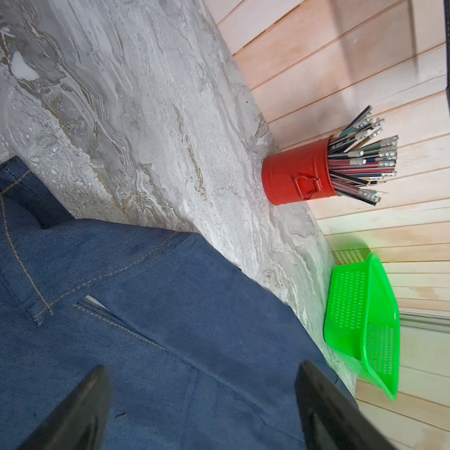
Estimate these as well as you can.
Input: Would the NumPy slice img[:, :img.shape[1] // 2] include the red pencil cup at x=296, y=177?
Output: No.
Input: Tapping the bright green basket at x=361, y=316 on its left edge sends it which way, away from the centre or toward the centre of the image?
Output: Away from the centre.
